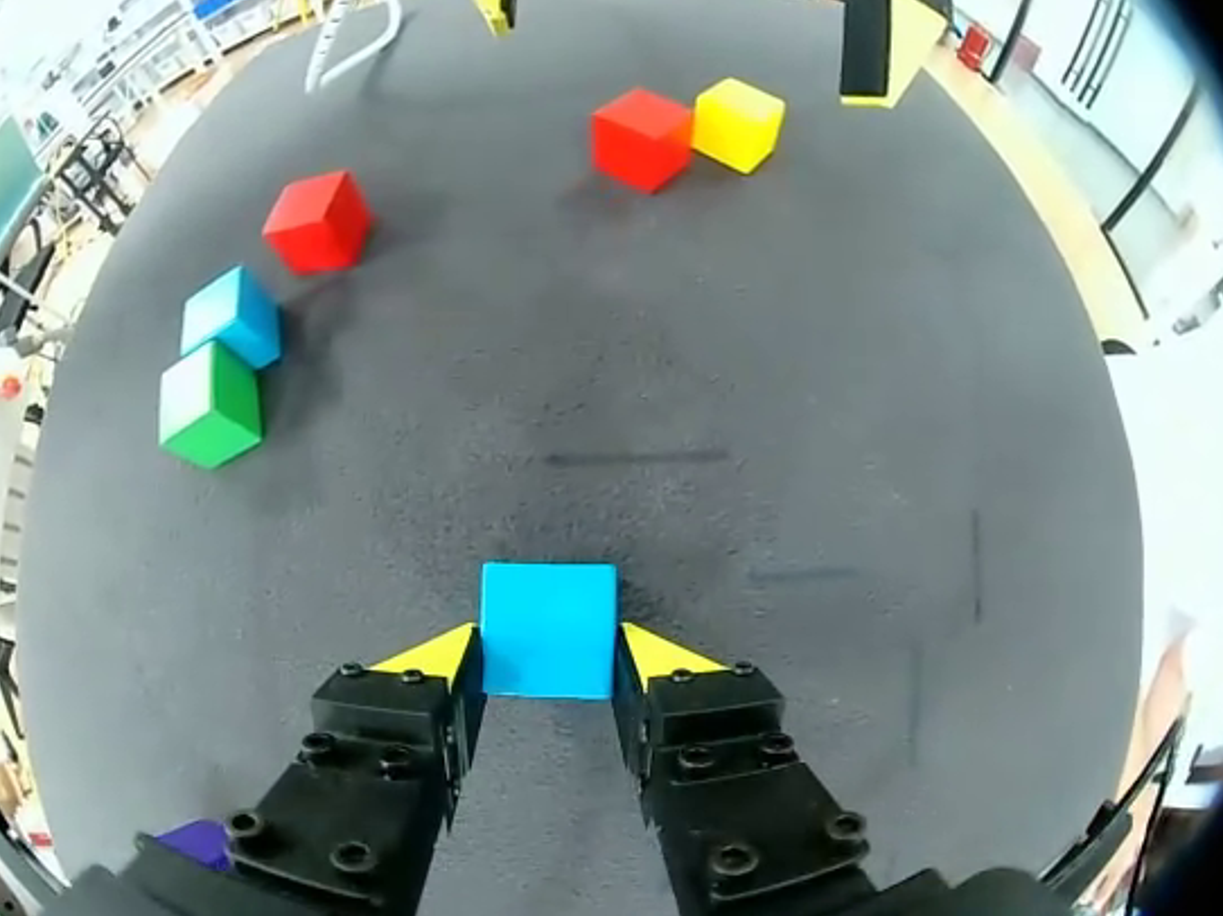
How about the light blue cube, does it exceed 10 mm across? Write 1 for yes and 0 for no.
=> 1
